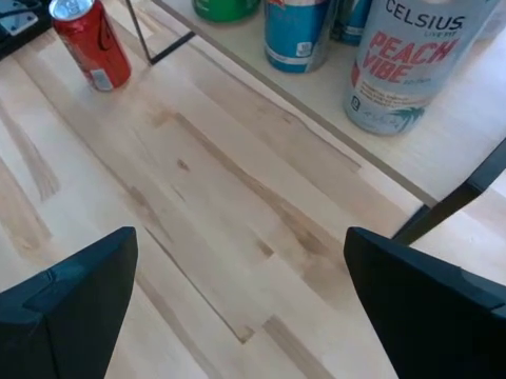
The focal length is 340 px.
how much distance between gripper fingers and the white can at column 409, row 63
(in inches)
Approximately 5.8 in.

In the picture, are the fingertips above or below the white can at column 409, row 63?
Below.

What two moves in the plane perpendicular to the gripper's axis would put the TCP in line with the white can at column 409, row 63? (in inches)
Right by 3.6 in; up by 2.1 in.

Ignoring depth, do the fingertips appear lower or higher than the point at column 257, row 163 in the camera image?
Lower.

